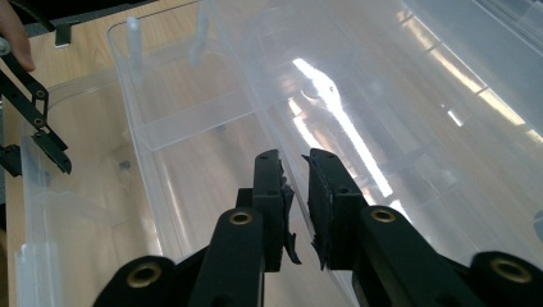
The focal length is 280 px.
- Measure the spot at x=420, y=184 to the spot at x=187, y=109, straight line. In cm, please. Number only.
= 29.2
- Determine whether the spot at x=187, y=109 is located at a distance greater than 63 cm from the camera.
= no
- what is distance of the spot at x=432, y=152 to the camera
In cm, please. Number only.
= 32.4
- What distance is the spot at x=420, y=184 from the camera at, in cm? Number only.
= 30.6
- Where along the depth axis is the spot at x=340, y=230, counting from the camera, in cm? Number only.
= 7.5
